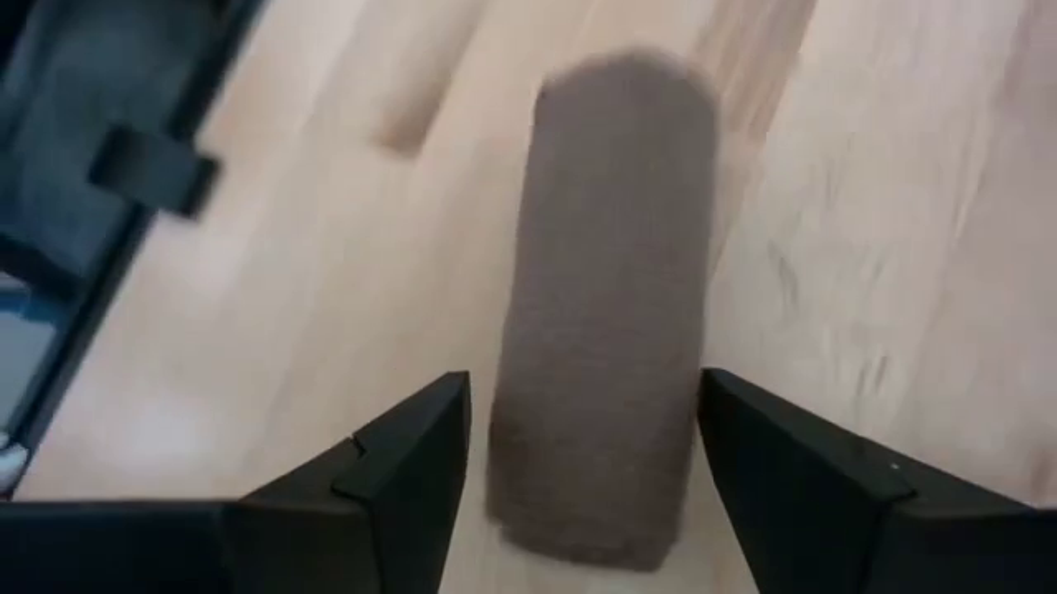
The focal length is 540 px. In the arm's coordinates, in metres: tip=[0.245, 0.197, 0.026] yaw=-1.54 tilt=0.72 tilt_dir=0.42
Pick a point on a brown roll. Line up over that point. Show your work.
Brown roll: pixel (603, 314)
Where the gripper would land: (587, 397)
Offset right in the picture: about 0.005 m
Offset up in the picture: about 0.018 m
Picture right, in the arm's axes = (cos(yaw), sin(yaw)) = (cos(-1.54), sin(-1.54)) = (0.031, -1.000)
Picture up, in the arm's axes = (-sin(yaw), cos(yaw)) = (1.000, 0.031)
Move = offset right * picture right + offset up * picture up = 0.005 * (0.031, -1.000) + 0.018 * (1.000, 0.031) = (0.018, -0.004) m
Target = tip + move = (0.245, 0.197) + (0.018, -0.004) = (0.263, 0.193) m
Length of the move = sqrt(0.018^2 + (-0.004)^2) = 0.018 m
Lined up before moving (within 0.02 m)? 0.018 < 0.02, so yes
